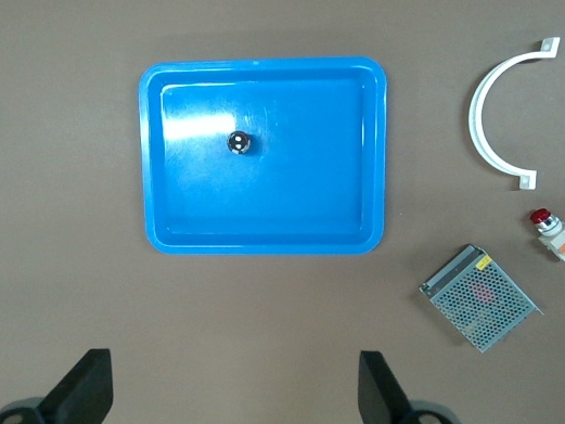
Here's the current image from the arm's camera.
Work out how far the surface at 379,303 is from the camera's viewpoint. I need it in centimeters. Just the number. 63.3
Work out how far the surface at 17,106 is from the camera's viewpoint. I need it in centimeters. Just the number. 59.6
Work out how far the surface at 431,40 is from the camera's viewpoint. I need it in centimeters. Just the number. 57.9
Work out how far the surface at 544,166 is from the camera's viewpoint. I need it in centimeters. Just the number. 60.1
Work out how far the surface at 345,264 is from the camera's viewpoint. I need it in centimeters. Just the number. 62.5
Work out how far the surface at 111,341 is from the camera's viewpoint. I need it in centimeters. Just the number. 64.7
